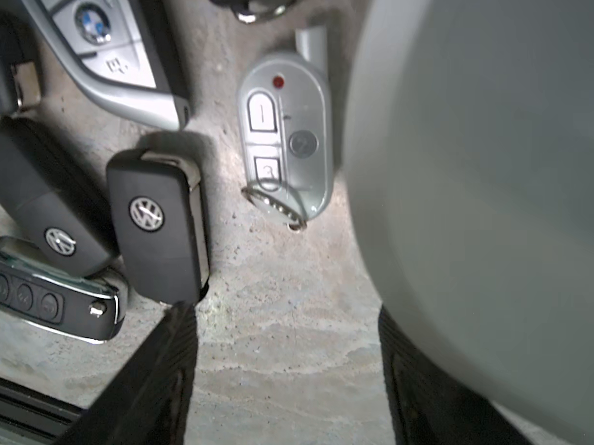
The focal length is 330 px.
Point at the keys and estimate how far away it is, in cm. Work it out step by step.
Position in the image: (159, 216)
Endpoints: (151, 151), (165, 302)
Size in the image = √((165 - 151)² + (302 - 151)²) = 152 px
Actual size ≈ 6.0 cm
Depth = focal length · actual size / size in the image = 330 · 6.0 / 152 = 13.0 cm
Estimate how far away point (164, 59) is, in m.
0.103
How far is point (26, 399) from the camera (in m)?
0.197
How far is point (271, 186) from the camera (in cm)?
11.5
